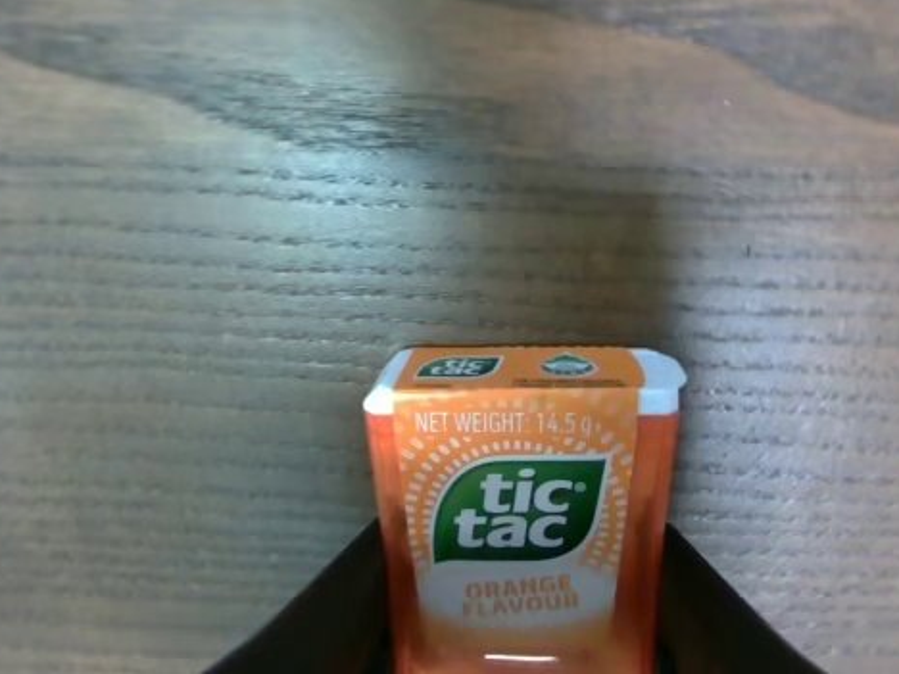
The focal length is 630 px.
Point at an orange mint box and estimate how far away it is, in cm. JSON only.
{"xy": [521, 433], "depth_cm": 7.1}
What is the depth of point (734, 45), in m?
0.07
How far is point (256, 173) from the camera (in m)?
0.08
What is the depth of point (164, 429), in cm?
8.9
